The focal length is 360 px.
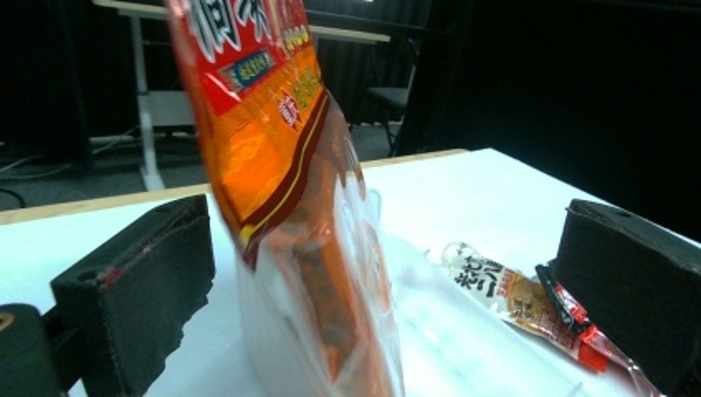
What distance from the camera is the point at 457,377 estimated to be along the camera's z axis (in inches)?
9.85

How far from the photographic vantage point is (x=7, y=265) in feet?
0.89

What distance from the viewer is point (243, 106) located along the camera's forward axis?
7.6 cm

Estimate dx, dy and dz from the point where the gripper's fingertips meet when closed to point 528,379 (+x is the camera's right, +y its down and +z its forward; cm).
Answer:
(12.0, 12.4, 14.6)

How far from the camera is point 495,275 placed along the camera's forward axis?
33.5 cm

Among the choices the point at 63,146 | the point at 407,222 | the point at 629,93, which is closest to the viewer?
the point at 407,222

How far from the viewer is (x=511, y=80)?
1.35 meters

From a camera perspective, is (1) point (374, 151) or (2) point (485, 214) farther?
(1) point (374, 151)

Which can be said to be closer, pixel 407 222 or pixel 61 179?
pixel 407 222

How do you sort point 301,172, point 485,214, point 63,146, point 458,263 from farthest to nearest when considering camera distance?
point 63,146 > point 485,214 > point 458,263 > point 301,172

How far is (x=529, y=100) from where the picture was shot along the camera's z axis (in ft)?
4.28

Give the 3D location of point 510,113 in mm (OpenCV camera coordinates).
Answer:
(610, -330, 1370)

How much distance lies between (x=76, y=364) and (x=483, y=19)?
1649mm

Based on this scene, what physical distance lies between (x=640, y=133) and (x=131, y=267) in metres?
1.35

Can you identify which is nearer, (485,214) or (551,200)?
(485,214)

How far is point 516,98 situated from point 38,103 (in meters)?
1.78

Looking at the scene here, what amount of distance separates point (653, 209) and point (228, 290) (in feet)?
4.09

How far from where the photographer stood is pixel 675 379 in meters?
0.06

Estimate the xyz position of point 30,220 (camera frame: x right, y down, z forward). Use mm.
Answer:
(-287, 19, 319)

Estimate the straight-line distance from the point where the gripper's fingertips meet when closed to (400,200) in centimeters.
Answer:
36.3

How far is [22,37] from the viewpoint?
1.20 m

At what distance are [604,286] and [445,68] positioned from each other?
1606mm

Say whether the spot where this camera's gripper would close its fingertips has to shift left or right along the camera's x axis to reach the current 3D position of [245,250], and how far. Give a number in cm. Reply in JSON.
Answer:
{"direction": "left", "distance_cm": 2.9}

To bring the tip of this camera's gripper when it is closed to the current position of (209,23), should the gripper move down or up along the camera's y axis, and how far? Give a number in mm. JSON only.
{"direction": "up", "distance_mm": 43}

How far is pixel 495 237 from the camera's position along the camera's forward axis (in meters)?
0.43

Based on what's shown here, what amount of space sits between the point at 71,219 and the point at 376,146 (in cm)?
221.1

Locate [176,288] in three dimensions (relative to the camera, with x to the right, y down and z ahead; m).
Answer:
(-0.037, 0.019, 0.075)
